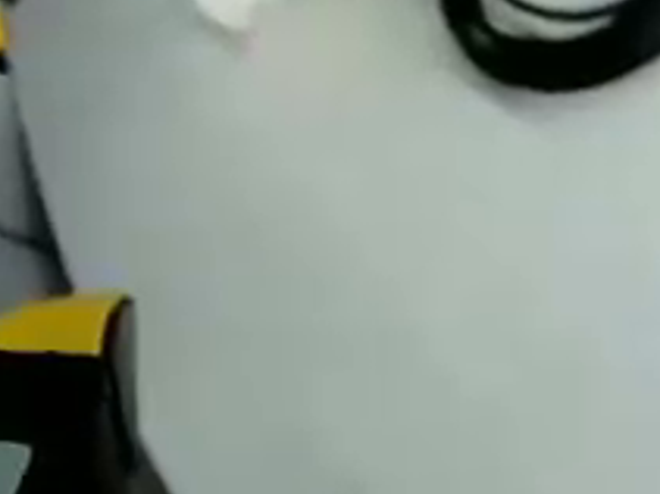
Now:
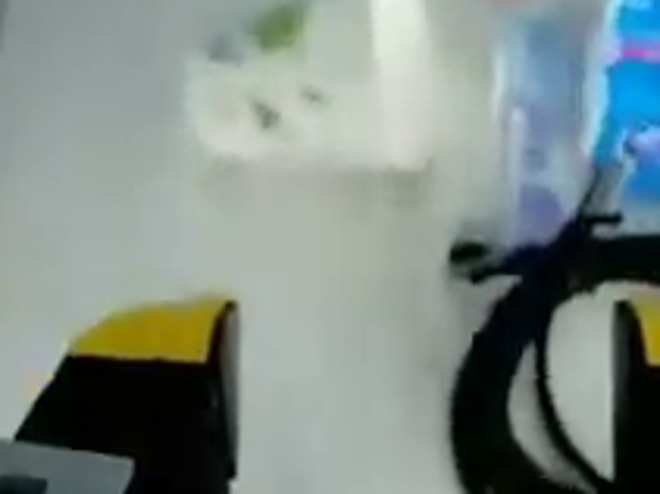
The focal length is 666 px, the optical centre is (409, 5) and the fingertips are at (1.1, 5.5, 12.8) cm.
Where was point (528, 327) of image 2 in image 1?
out of view
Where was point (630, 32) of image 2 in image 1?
out of view
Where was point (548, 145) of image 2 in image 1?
out of view
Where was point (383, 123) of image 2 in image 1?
out of view
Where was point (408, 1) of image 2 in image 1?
out of view
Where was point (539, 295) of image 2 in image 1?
out of view
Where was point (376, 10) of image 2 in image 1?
out of view
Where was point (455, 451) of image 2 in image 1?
[466, 54]
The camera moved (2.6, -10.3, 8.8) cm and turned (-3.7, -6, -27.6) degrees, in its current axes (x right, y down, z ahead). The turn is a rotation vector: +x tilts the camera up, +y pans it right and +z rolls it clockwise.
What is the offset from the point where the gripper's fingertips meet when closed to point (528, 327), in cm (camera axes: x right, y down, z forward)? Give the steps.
Same point in image 1: out of view, so can't triangulate
Estimated depth ≈ 17.0 cm
Right of the camera ≈ 3.3 cm
Down from the camera ≈ 9.1 cm
Offset = (right, down, depth) − fingertips = (3.3, 9.1, 17.0) − (1.1, 5.5, 12.8) = (2.2, 3.6, 4.2) cm
Would closing now pinch that exact spot? no
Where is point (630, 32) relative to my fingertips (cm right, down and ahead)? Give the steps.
Same point in image 1: out of view, so can't triangulate
Estimated depth ≈ 20.5 cm
Right of the camera ≈ 7.1 cm
Down from the camera ≈ 0.9 cm
Offset = (right, down, depth) − fingertips = (7.1, 0.9, 20.5) − (1.1, 5.5, 12.8) = (6.0, -4.6, 7.7) cm
Would closing now pinch that exact spot? no
